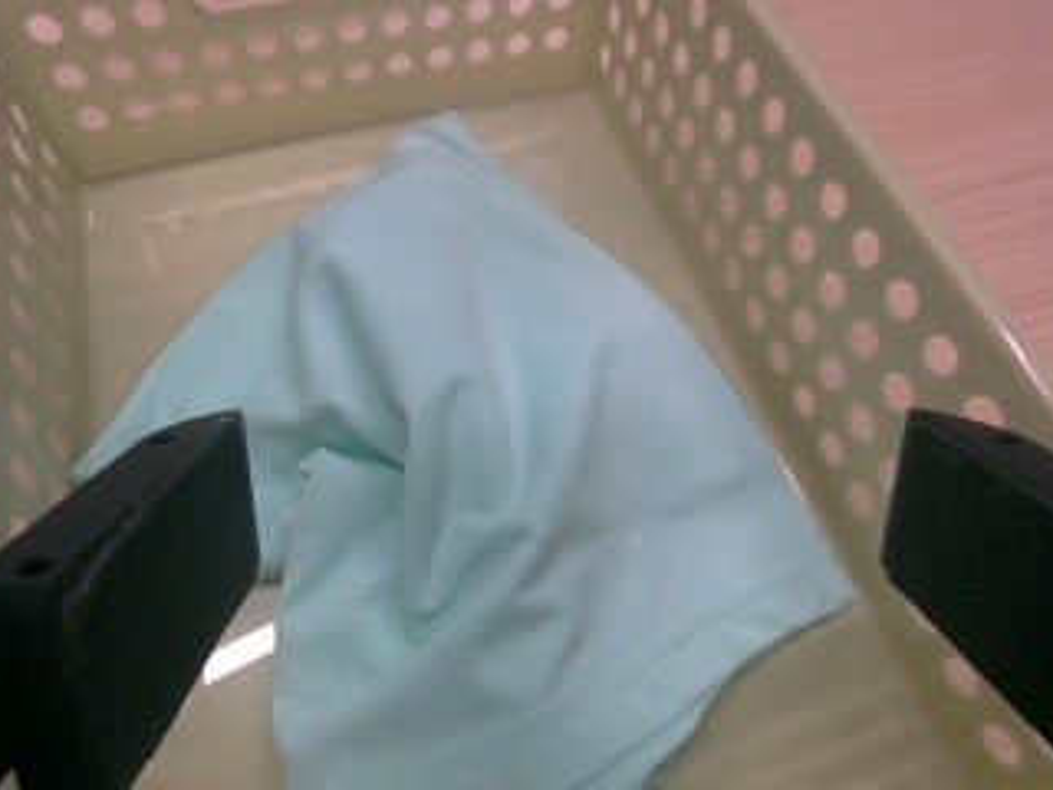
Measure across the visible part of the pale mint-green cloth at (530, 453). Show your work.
True size ≈ 13.4 cm
Edges: (280, 649), (685, 333)
Size in pixels = √((685 − 280)² + (649 − 333)²) = 514 px
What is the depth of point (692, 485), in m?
0.185
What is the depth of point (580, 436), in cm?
16.8
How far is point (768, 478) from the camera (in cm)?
19.2
